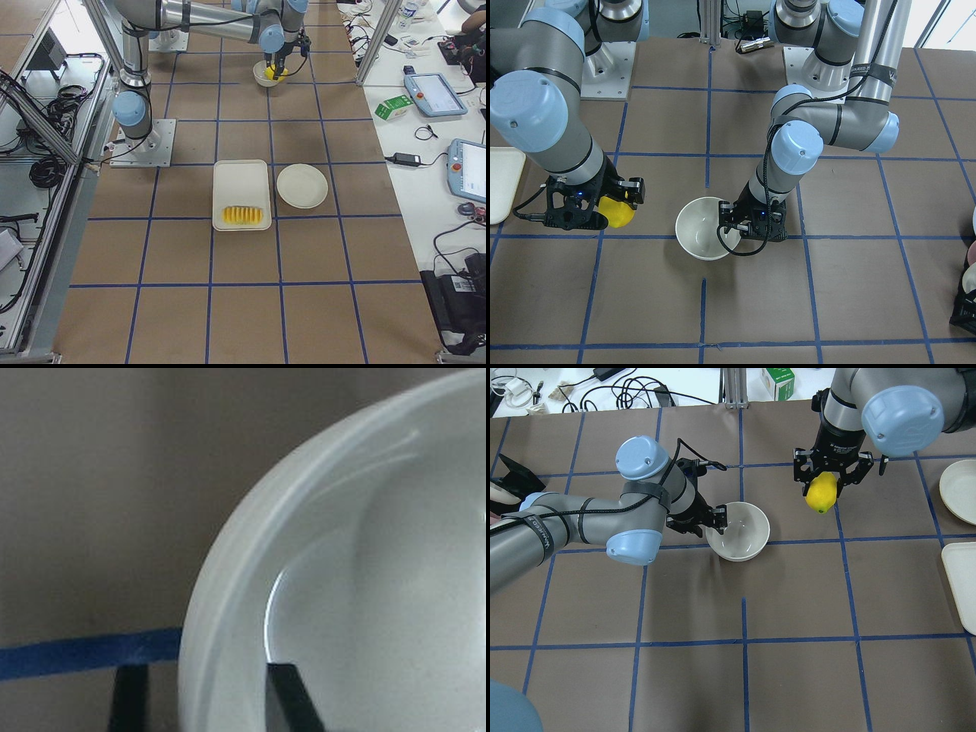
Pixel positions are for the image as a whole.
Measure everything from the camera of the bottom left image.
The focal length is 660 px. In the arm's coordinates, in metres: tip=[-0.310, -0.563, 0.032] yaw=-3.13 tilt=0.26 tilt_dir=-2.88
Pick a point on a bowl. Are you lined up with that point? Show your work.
Bowl: at (436, 580)
Spot straight below the gripper: (167, 655)
Offset right in the image ≈ 0.087 m
Offset up in the image ≈ 0.018 m
Image right, in the arm's axes = (cos(yaw), sin(yaw)) = (cos(-3.13), sin(-3.13)) = (-1.000, -0.012)
Image up, in the arm's axes = (-sin(yaw), cos(yaw)) = (0.012, -1.000)
Move = offset right × image right + offset up × image up = 0.087 × (-1.000, -0.012) + 0.018 × (0.012, -1.000) = (-0.087, -0.019) m
New position = tip + move = (-0.310, -0.563) + (-0.087, -0.019) = (-0.397, -0.582) m
Distance to move = √((-0.087)² + (-0.019)²) = 0.089 m
Lined up (within 0.02 m)? 0.089 ≥ 0.02, so no
